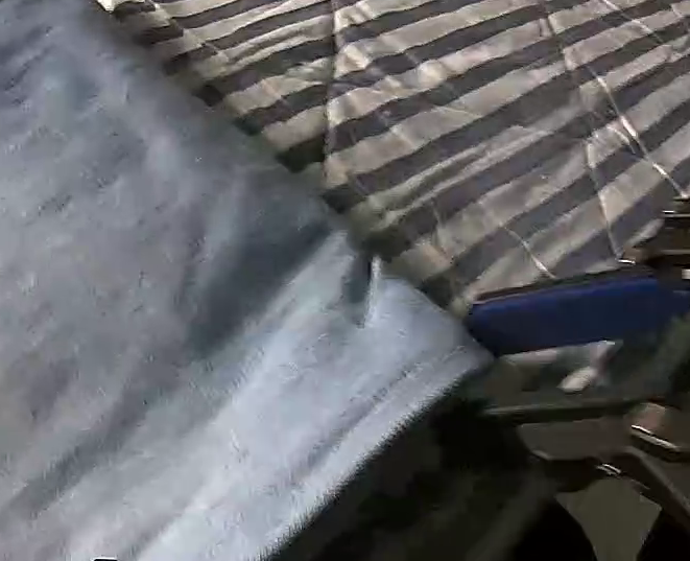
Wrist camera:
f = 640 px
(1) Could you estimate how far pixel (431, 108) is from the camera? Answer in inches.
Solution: approximately 8.4 in
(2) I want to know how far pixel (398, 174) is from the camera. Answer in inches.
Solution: approximately 7.7 in
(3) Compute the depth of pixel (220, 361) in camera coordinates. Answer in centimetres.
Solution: approximately 14.3 cm
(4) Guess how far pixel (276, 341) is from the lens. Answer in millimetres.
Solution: approximately 147 mm
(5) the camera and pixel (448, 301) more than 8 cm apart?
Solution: yes
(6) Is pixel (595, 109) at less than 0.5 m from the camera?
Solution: yes
